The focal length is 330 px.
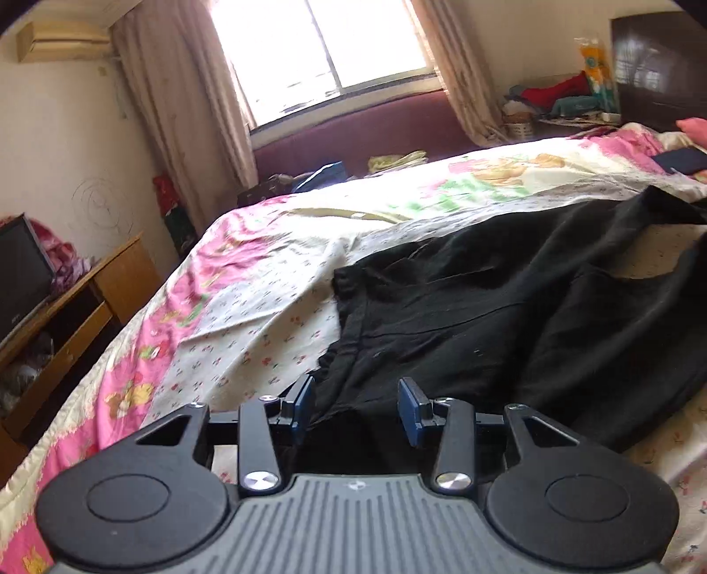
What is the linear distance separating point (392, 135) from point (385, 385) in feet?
6.528

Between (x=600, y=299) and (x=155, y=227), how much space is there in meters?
2.444

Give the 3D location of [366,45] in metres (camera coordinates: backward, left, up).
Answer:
(-1.805, -0.076, 1.864)

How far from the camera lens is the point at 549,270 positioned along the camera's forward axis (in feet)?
1.050

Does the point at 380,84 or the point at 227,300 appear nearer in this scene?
the point at 227,300

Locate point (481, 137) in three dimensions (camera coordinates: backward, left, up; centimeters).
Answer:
(-177.1, -78.9, 106.0)

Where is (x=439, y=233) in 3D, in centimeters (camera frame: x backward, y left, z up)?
(-54.2, -14.3, 12.5)

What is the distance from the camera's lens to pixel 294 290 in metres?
0.510

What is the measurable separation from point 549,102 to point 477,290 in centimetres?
180.6

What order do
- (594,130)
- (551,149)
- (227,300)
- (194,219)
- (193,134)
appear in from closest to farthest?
(227,300), (551,149), (594,130), (193,134), (194,219)

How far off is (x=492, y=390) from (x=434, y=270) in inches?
8.59

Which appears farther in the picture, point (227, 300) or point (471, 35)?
point (471, 35)

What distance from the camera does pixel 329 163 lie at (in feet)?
6.442

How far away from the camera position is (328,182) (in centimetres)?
171.2

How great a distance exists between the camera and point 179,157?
1881mm

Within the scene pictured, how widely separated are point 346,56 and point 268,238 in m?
1.927

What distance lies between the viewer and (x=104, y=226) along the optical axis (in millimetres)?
1490

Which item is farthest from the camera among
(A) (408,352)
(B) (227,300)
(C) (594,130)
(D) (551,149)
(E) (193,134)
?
(E) (193,134)

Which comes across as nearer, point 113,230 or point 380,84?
point 113,230

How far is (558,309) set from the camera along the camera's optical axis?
0.287m

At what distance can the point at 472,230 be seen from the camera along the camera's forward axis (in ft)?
1.469

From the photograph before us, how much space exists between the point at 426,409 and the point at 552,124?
187.9 cm

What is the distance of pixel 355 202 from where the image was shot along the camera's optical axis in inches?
34.06
